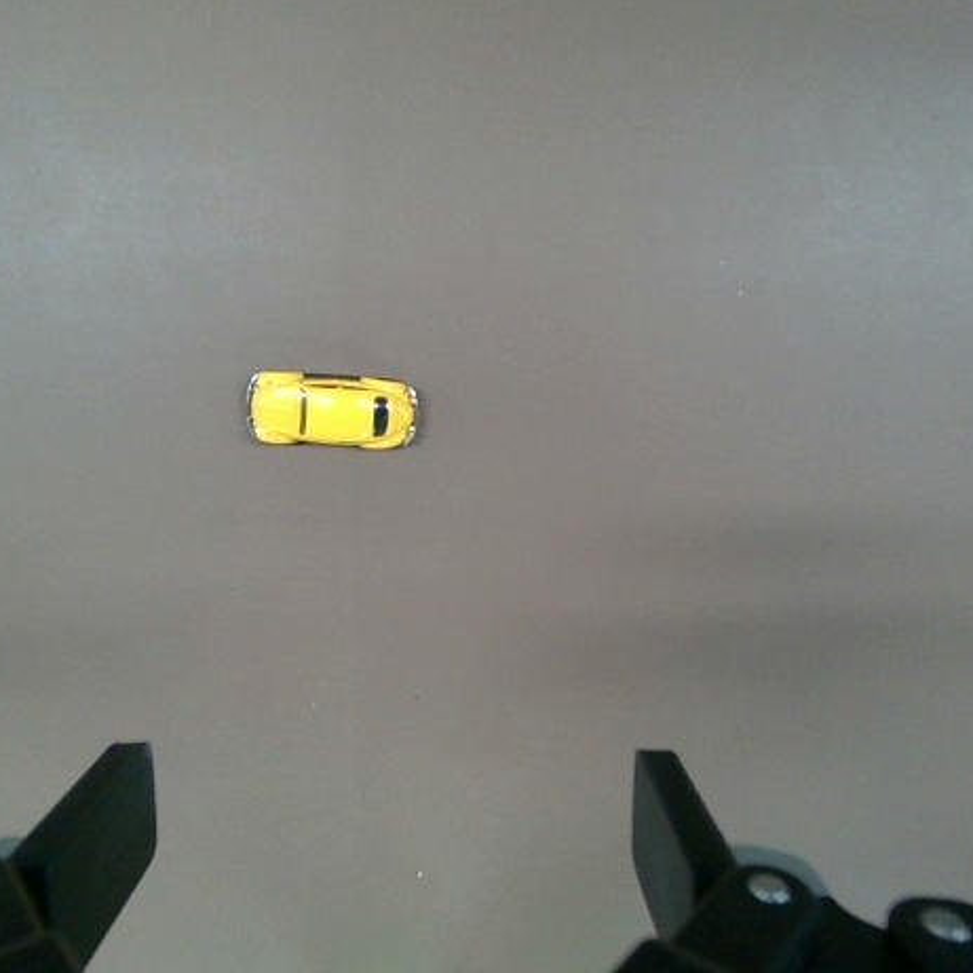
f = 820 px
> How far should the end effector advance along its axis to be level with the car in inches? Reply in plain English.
14 inches ahead.
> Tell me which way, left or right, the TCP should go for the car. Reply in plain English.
For the car, it's left.
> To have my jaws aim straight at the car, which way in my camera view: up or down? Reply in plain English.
That's a move up.
